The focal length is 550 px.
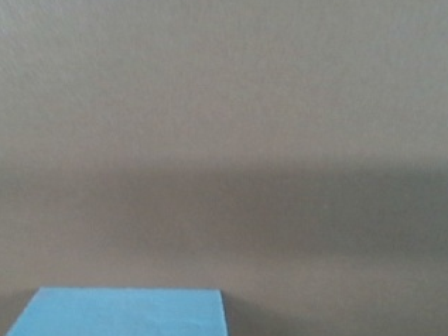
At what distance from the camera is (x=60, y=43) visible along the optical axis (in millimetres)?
166

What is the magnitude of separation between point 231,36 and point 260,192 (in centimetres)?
4.9

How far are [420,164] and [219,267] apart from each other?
7.1cm

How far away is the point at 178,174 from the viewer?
175 mm

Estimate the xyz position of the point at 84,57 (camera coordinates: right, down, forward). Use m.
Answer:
(-0.043, -0.034, 0.167)

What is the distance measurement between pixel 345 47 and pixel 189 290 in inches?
3.54

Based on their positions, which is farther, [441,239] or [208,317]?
[441,239]

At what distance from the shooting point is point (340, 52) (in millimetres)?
174

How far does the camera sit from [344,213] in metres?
0.18

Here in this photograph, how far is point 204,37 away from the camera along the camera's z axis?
170 mm

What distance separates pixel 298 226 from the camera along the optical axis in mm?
180

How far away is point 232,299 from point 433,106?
0.286ft

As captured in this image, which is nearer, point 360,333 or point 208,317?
point 208,317

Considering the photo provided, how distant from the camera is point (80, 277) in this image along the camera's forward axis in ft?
0.58

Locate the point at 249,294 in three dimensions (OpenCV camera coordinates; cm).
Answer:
(0.8, 4.2, 18.2)

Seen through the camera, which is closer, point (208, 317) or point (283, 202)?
point (208, 317)

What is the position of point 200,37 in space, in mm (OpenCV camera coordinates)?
(-8, -39, 170)

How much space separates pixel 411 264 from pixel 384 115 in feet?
0.16

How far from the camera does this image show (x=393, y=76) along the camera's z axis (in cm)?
17.7

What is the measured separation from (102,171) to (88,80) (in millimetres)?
28

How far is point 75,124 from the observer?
0.17 meters
